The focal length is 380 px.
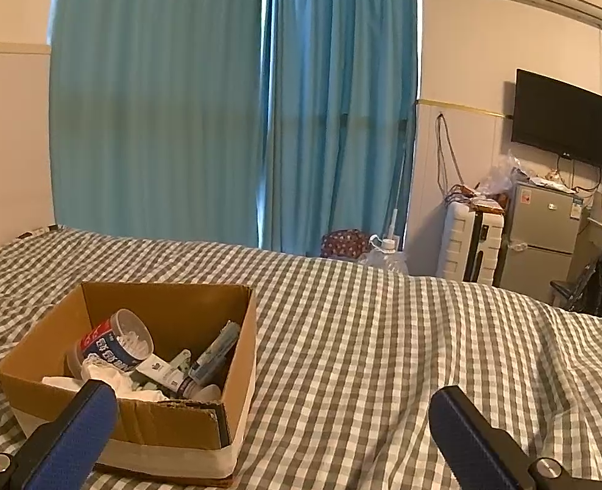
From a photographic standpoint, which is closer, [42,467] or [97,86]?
[42,467]

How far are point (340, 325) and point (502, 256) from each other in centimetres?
153.1

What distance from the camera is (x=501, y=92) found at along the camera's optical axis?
180.0 centimetres

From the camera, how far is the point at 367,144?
2219mm

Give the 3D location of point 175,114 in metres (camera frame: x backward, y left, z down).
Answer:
(-1.377, 0.489, -0.526)

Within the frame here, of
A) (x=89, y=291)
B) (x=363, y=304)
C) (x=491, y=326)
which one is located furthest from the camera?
(x=363, y=304)

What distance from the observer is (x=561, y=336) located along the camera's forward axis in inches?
18.66

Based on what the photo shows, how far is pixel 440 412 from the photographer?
97mm

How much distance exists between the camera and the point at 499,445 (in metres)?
0.072

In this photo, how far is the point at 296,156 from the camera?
7.501ft

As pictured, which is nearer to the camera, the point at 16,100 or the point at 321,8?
the point at 16,100

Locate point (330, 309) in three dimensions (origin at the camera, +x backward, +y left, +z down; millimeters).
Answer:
(-531, -42, 91)

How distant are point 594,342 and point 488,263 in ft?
4.205

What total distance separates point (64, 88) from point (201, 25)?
82.1 cm

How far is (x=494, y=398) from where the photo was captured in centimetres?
34.3

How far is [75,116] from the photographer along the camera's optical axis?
0.902 metres

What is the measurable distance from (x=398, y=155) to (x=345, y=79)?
0.557 metres

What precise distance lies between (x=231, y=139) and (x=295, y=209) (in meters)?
0.677

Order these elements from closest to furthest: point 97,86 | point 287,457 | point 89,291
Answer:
point 287,457 → point 89,291 → point 97,86

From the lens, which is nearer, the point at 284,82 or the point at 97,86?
the point at 97,86

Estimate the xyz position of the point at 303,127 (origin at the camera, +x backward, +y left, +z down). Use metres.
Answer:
(-2.233, -0.023, -0.717)

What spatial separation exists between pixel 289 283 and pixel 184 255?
21.2 cm

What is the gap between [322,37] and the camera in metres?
2.063
